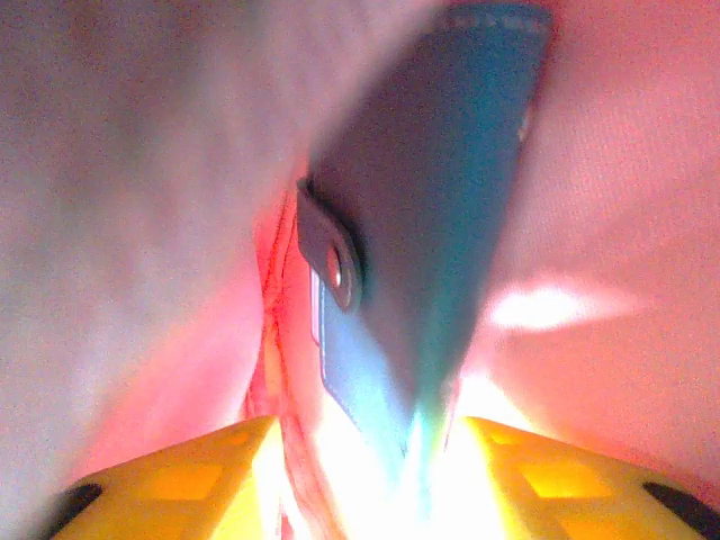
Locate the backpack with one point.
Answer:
[630, 226]

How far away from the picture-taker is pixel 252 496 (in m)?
0.071

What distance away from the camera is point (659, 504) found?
0.058 m

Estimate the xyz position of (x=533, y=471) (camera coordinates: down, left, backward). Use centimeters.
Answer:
(3.1, -2.7, -6.9)

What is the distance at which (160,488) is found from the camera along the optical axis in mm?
66

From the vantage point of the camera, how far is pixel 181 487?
0.221ft

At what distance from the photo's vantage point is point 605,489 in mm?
62

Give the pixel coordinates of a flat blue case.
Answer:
[450,191]

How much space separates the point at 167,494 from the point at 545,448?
2.38 inches

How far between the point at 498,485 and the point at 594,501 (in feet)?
0.042

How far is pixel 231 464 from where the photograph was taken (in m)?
0.070

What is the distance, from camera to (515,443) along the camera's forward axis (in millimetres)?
76

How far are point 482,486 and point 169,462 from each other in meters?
0.052

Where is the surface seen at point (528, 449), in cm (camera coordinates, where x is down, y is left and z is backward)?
(2.9, -2.8, -7.4)

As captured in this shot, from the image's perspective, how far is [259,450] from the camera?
0.075m
